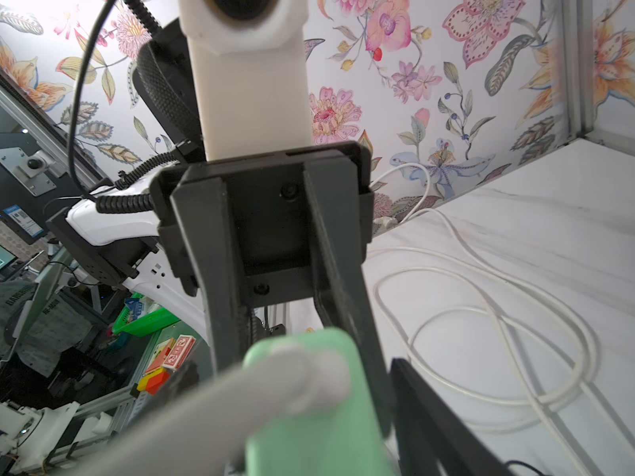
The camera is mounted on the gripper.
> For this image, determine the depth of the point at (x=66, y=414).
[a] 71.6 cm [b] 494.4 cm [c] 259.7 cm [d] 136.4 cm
[a] 71.6 cm
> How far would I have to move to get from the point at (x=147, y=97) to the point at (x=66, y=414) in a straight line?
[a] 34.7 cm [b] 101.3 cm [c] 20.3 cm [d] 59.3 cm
[b] 101.3 cm
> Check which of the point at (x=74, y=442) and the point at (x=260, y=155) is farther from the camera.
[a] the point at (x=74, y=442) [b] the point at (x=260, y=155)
[a] the point at (x=74, y=442)
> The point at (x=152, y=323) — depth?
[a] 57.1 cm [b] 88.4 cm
[b] 88.4 cm
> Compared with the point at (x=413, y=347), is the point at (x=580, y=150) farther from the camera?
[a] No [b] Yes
[b] Yes
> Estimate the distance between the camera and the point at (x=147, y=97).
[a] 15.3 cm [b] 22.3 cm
[a] 15.3 cm
